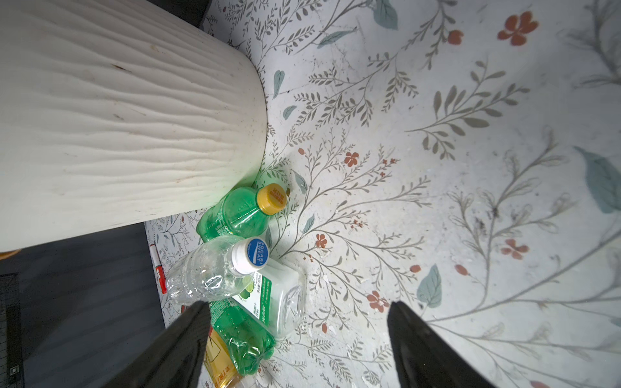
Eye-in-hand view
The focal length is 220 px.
**which one's farther from the fingertips, the white cap seen at (249, 251) or the green-and-white label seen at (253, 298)?
A) the green-and-white label
B) the white cap**
A

**is the yellow cap seen at (270, 196) left of the gripper?
A) No
B) Yes**
B

**If the robot picked up the green-and-white label, which way would it have to carry it in the image to reach the yellow-capped green bottle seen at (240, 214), down or up?
A) down
B) up**
B

**For reaching the yellow cap seen at (270, 196), does the green-and-white label go up or down in the picture?
A) up
B) down**
A

